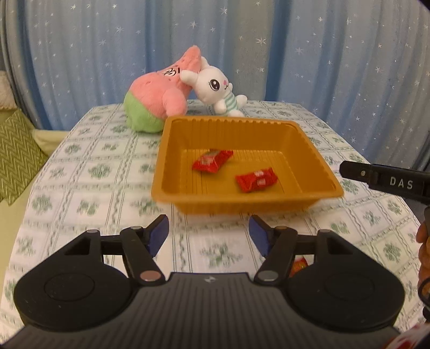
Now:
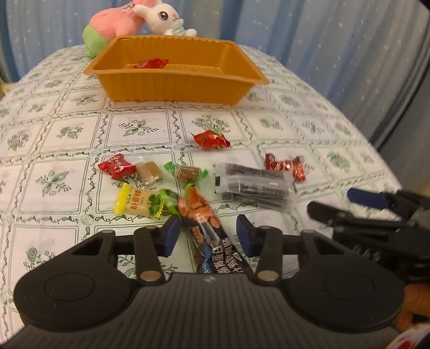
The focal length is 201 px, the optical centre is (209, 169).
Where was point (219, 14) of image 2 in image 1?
[264, 71]
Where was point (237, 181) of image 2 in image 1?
hidden
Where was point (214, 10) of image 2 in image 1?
[258, 66]
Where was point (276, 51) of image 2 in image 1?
[318, 104]
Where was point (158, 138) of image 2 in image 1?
[245, 268]
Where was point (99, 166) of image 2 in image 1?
hidden
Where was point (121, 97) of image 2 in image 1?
[192, 211]
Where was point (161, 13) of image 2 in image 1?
[212, 82]
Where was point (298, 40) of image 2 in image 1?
[339, 91]
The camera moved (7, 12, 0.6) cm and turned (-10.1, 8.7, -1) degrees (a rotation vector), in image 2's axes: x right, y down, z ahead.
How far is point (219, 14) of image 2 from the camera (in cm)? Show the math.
In image 1: (264, 71)
Lens distortion: too large to triangulate
Depth by eye ≈ 56.2 cm
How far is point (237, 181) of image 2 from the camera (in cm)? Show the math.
In image 1: hidden, so can't triangulate
Depth by eye ≈ 18.7 cm
